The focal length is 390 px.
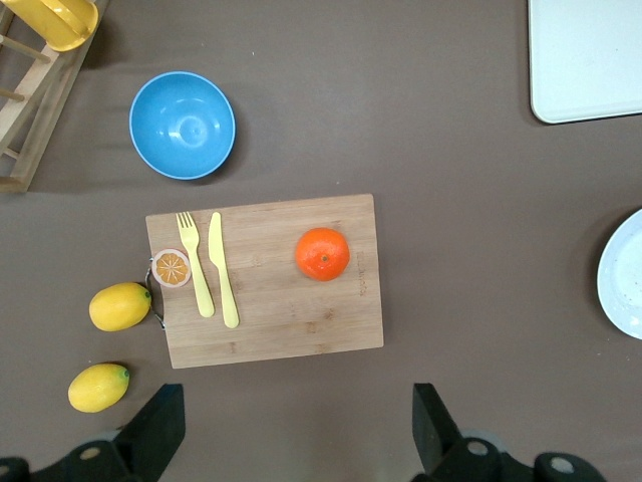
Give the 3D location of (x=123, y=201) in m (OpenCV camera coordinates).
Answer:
(-0.291, -0.064, 0.562)

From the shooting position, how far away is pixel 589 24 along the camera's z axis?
1.805 ft

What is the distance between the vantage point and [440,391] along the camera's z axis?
0.64 m

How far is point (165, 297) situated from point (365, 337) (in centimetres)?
30.9

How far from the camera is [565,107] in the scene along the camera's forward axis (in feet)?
1.86

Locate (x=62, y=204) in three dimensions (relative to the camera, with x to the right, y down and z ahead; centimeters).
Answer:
(-37.9, -5.9, 55.9)

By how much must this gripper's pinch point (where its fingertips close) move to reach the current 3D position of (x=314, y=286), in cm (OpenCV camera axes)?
(-0.4, 0.0, 42.0)

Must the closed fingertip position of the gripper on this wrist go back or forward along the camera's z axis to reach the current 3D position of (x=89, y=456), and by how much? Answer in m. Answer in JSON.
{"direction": "back", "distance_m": 0.063}

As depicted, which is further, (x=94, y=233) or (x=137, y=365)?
(x=137, y=365)

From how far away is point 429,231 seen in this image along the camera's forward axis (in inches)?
23.27

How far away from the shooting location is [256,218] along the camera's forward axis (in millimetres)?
563

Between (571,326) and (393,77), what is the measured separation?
1.592 feet

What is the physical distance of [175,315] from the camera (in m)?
0.58

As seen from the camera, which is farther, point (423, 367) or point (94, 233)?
point (423, 367)

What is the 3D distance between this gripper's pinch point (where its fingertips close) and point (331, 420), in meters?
0.52

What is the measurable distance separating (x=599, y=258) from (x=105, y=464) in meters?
0.71

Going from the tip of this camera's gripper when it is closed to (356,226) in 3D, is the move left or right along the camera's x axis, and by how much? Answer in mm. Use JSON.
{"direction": "right", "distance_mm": 58}

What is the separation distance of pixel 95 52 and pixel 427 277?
57.4 centimetres

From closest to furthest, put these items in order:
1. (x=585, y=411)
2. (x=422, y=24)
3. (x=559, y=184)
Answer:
(x=422, y=24)
(x=559, y=184)
(x=585, y=411)

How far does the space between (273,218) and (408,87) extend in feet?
0.89

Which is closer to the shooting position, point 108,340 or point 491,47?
point 491,47

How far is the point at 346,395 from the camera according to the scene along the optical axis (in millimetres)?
628

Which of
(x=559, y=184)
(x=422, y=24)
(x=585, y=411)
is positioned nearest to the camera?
(x=422, y=24)

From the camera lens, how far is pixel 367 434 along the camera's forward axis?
25.26 inches

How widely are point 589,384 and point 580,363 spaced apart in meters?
0.04

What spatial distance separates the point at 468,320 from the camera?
617 millimetres

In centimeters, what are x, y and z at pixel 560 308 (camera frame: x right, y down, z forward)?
(38.0, 10.2, 62.2)
